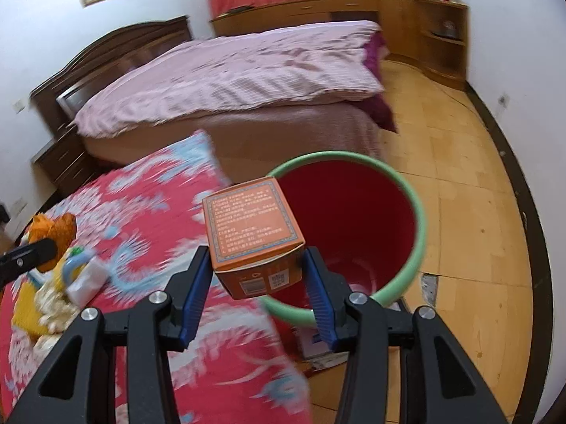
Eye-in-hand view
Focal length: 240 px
the depth at the red floral cloth at <235, 379> in metres? Tell me briefly.
Depth: 0.149 m.

open gripper how much for the orange carton in metres? Tell me briefly.
The orange carton: about 0.043 m.

